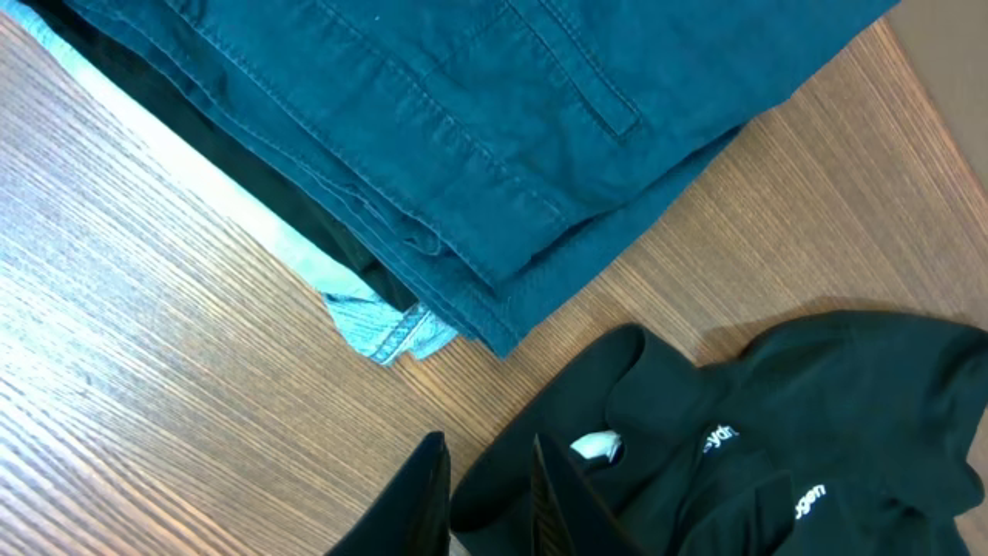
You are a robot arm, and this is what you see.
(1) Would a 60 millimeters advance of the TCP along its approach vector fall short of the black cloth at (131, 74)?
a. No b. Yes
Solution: b. Yes
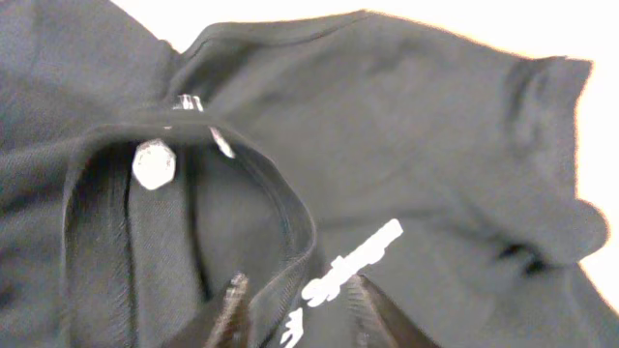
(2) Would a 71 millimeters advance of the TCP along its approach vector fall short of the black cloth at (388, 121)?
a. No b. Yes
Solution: b. Yes
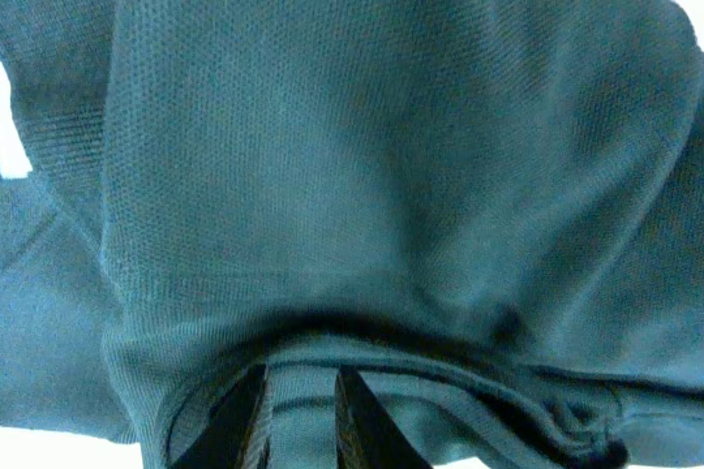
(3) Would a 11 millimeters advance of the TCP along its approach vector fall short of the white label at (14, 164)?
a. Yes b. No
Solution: a. Yes
